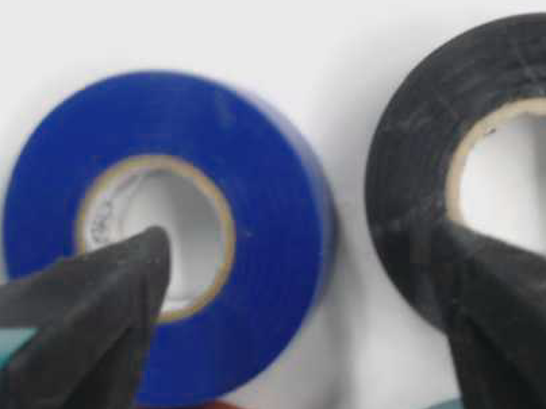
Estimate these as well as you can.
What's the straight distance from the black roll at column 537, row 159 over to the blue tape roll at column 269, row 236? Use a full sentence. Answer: The actual distance between the black roll at column 537, row 159 and the blue tape roll at column 269, row 236 is close to 2.4 in.
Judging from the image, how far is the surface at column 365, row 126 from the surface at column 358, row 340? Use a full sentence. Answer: The surface at column 365, row 126 and the surface at column 358, row 340 sit about 1.9 in from each other.
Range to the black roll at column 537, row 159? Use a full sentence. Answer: The estimated depth of the black roll at column 537, row 159 from the camera is 7.3 in.
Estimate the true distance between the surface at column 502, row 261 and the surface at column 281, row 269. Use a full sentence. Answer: Going straight from the surface at column 502, row 261 to the surface at column 281, row 269 covers 2.3 in.
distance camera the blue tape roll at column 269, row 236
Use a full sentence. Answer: The estimated depth of the blue tape roll at column 269, row 236 from the camera is 7.1 in.
